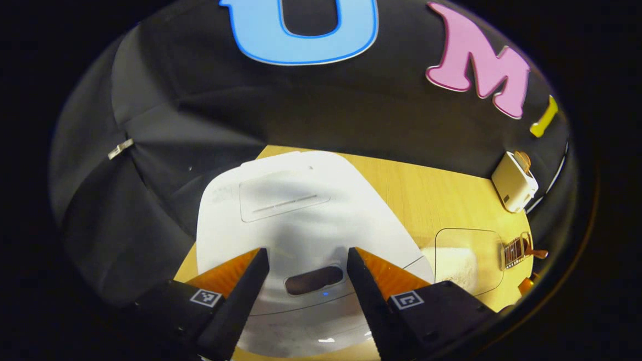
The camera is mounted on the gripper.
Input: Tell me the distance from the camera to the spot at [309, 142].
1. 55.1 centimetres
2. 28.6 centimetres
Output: 1
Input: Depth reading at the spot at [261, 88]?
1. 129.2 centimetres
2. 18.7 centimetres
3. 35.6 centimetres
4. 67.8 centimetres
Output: 3
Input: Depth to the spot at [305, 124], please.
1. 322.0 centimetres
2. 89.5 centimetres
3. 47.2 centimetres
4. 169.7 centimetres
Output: 3
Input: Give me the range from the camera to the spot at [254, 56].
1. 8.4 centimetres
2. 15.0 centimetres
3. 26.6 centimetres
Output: 3
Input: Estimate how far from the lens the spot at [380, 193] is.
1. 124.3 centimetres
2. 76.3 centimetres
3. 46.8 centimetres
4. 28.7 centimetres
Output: 3
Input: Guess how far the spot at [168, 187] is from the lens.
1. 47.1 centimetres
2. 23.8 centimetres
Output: 1
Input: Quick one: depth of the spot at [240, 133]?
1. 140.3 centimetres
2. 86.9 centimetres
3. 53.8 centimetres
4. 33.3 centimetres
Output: 3
